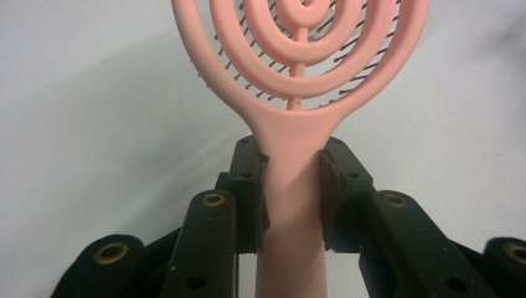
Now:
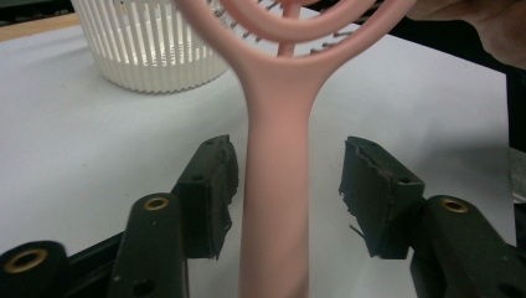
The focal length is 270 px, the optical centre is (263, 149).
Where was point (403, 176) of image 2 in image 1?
on the gripper
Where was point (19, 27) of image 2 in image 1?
out of view
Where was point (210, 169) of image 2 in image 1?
on the gripper
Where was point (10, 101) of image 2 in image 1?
[178, 32]
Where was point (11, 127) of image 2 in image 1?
[190, 66]
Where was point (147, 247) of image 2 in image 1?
on the gripper
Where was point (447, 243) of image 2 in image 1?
on the gripper
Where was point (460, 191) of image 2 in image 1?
out of view
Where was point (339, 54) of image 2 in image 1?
moved
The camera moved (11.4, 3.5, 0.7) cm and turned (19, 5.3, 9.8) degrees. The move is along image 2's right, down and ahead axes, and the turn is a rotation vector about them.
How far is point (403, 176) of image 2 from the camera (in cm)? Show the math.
Match in image 1: it moves with the camera, so can't triangulate
Depth ≈ 7.5 cm
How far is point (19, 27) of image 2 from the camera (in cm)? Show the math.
Match in image 1: out of view, so can't triangulate
Depth ≈ 36.4 cm
